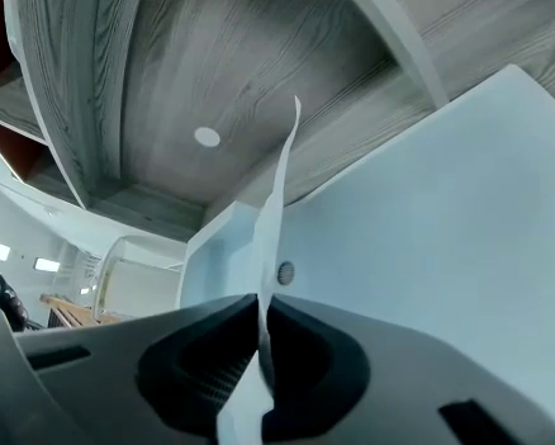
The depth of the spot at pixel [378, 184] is 16 centimeters.
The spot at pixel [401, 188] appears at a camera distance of 14 centimeters.
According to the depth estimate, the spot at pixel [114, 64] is 15 centimeters from the camera.
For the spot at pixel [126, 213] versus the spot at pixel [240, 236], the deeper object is the spot at pixel [126, 213].
